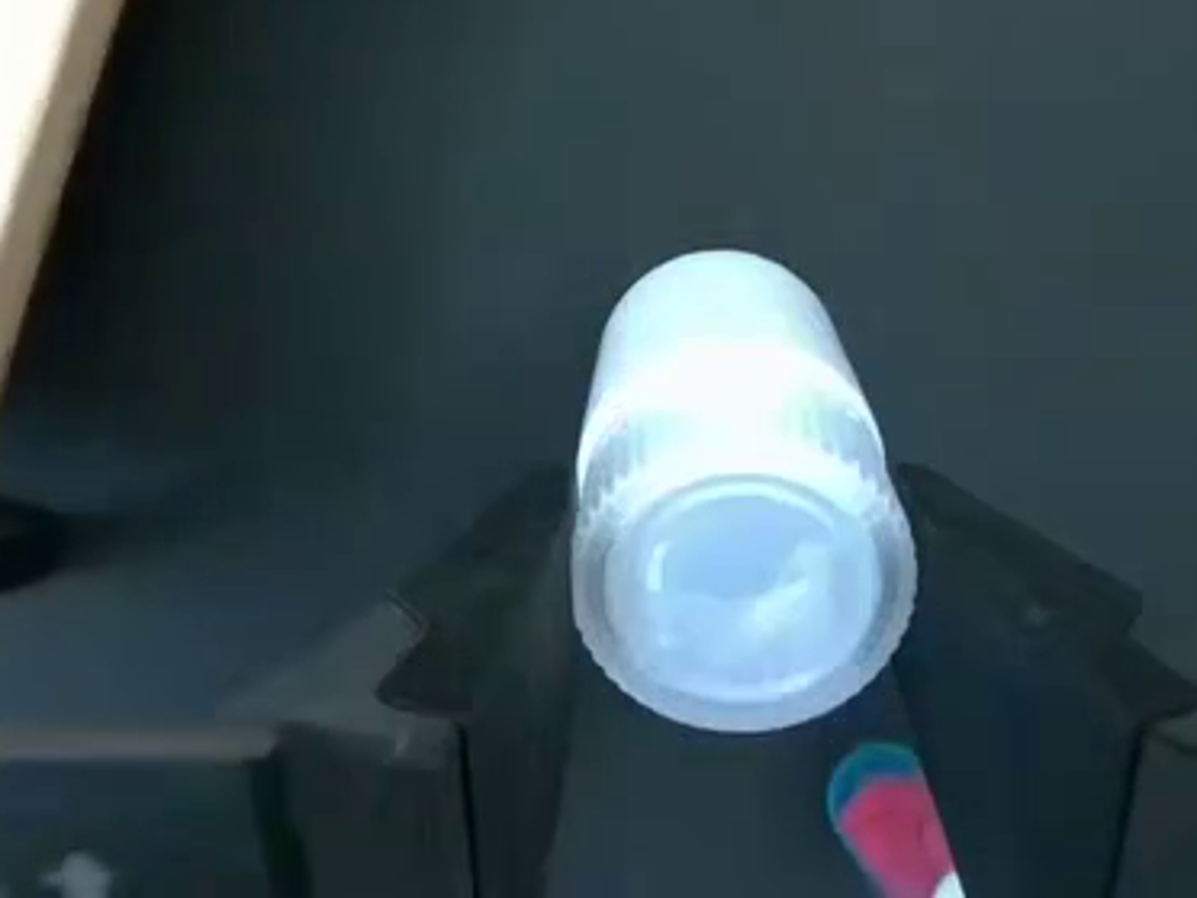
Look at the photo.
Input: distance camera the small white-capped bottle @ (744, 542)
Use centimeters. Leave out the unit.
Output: 8.8
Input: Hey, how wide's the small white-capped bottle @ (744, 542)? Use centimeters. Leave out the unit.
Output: 2.8
